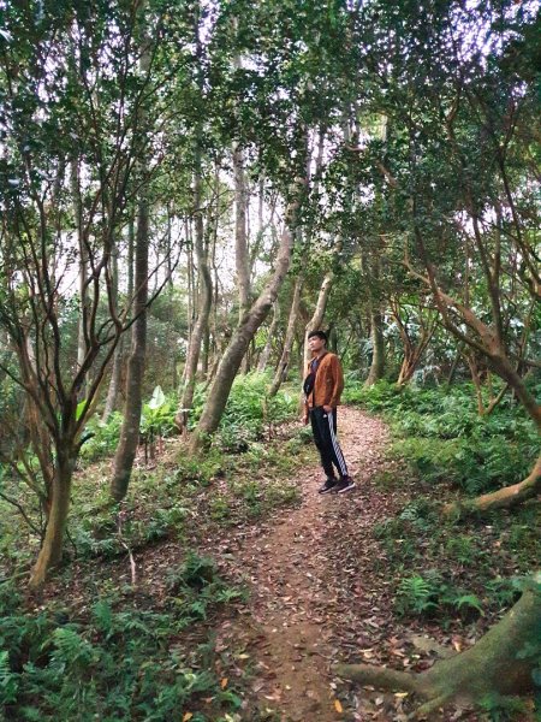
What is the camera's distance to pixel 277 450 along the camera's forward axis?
35.2 ft

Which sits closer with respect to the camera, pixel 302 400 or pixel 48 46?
pixel 48 46

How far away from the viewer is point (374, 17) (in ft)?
16.5

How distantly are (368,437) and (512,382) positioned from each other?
6628mm

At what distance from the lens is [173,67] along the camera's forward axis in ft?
18.9

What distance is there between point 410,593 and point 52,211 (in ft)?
17.2

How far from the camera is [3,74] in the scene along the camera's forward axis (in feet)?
16.6

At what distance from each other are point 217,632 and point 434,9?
5618 millimetres

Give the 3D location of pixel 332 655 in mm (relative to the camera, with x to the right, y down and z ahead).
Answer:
(468, 2221, 4156)

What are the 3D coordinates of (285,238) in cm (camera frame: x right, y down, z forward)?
(31, -253, 1140)

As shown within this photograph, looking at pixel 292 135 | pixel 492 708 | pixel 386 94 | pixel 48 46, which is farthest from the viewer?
pixel 292 135

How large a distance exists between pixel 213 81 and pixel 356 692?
19.4 ft

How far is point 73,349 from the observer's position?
913 inches

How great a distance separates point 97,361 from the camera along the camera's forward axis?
22266mm

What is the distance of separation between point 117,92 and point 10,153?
113cm

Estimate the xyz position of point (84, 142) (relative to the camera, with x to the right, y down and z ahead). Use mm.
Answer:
(-1743, -2047, 5160)

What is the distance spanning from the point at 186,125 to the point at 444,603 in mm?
5556

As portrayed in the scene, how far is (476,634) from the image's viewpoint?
4098 mm

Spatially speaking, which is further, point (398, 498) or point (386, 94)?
point (398, 498)

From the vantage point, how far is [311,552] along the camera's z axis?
6047 millimetres

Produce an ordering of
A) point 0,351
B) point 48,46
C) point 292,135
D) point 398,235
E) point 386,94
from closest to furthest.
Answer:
point 48,46, point 386,94, point 292,135, point 398,235, point 0,351

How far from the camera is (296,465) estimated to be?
384 inches

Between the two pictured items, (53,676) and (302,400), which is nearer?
(53,676)
